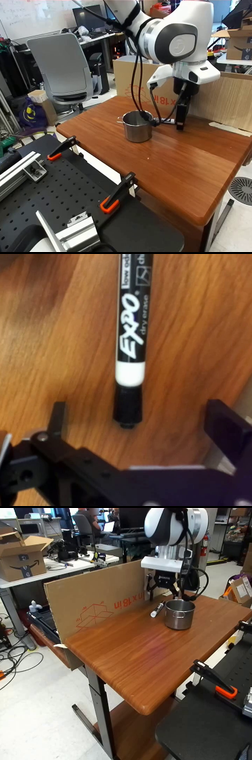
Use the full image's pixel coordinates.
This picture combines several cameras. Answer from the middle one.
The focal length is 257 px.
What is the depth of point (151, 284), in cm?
13.8
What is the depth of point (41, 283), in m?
0.143
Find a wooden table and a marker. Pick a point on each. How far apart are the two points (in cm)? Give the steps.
Wooden table: pixel (36, 355), depth ≈ 15.5 cm
Marker: pixel (132, 324), depth ≈ 13.7 cm
Gap across the image ≈ 5.7 cm
Depth gap = 15.5 - 13.7 = 1.8 cm
Total distance = √(gap across the image² + depth gap²) = √(5.7² + 1.8²) = 6.0 cm
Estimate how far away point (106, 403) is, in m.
0.164
